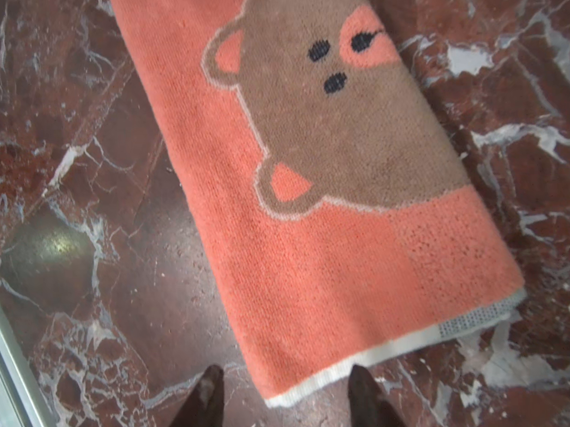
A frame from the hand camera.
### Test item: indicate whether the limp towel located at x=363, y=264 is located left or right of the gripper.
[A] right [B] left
[A] right

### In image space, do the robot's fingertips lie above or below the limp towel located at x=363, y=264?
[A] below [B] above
[A] below

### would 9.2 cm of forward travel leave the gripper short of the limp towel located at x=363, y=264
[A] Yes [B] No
[B] No

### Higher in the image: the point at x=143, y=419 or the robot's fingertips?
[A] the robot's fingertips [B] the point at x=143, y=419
[A] the robot's fingertips

